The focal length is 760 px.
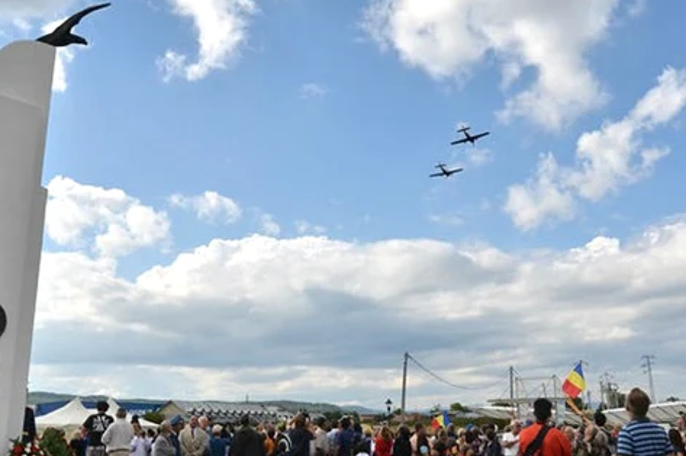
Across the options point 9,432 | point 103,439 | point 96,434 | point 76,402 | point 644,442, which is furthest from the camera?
point 76,402

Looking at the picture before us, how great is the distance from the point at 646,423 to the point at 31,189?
9441mm

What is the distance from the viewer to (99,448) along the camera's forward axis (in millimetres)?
16934

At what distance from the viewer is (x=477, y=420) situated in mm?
65931

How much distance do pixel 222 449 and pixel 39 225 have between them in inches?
271

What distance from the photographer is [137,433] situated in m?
16.5

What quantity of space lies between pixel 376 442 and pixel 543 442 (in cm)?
1034

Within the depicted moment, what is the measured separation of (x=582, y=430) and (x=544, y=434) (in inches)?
352

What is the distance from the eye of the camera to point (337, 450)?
17.7 m

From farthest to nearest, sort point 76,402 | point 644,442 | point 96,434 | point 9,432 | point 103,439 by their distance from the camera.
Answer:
point 76,402, point 96,434, point 103,439, point 9,432, point 644,442

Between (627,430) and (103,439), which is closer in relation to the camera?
(627,430)

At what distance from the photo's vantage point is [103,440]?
1434 cm

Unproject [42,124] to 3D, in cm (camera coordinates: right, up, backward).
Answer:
(-487, 168, -1225)

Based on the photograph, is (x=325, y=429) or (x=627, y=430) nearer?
(x=627, y=430)

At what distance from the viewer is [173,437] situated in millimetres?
15831

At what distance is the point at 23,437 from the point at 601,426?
1045cm

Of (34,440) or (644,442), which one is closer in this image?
(644,442)

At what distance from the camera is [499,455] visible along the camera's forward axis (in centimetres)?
1570

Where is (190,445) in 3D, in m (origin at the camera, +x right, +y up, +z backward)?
(-3.26, -4.65, -16.30)

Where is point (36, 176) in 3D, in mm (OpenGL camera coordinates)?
(-4887, 823, -12074)

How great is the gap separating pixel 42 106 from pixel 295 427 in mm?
8263

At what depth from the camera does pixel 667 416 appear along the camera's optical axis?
174 ft

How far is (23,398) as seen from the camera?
37.4ft
